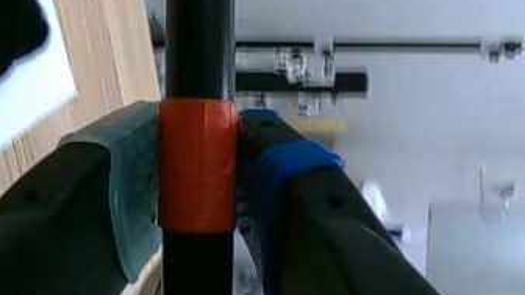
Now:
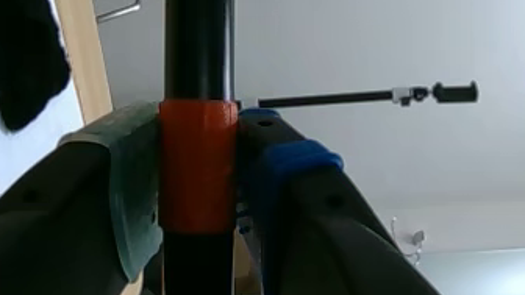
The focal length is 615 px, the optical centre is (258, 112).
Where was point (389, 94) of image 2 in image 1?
[478, 46]
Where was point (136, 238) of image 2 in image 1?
on the gripper
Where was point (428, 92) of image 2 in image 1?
[522, 47]
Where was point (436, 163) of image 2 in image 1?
out of view
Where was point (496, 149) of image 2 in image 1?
out of view
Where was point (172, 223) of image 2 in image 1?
on the gripper
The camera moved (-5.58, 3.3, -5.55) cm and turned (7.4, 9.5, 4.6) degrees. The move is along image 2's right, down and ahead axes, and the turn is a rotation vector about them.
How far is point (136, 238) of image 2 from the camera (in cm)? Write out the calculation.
Same point in image 1: it moves with the camera, so can't triangulate
Depth by eye ≈ 10.4 cm
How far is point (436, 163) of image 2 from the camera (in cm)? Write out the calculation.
Same point in image 1: out of view, so can't triangulate
Depth by eye ≈ 239.2 cm
